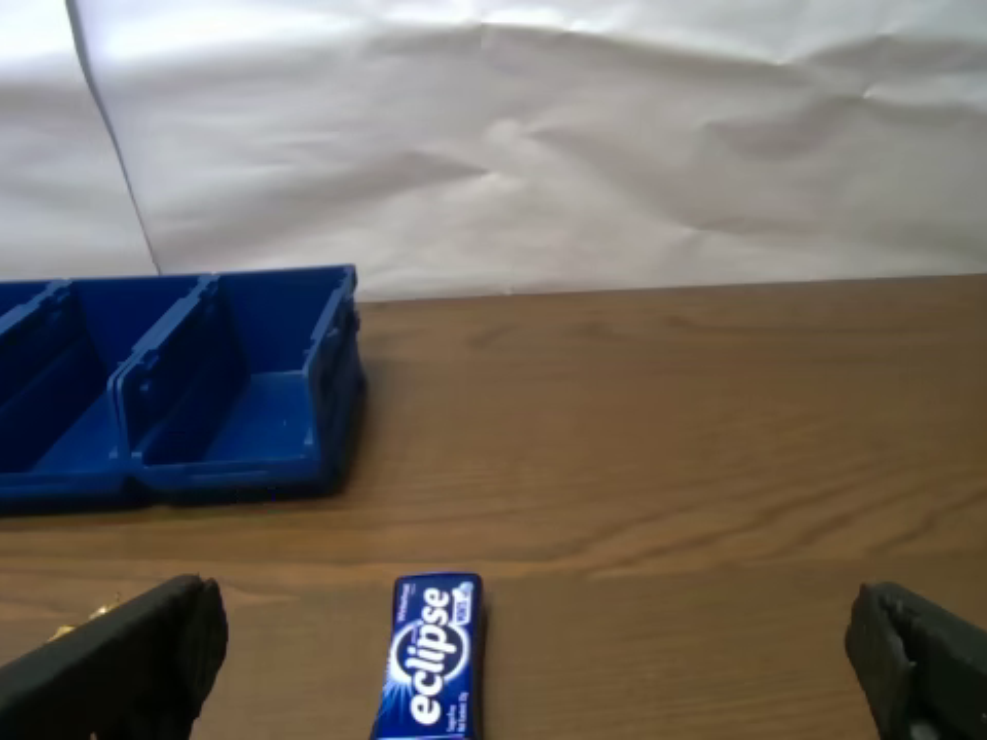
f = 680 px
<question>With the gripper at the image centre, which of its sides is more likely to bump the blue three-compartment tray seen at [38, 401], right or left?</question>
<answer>left</answer>
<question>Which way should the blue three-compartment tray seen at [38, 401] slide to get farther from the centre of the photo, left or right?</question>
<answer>left</answer>
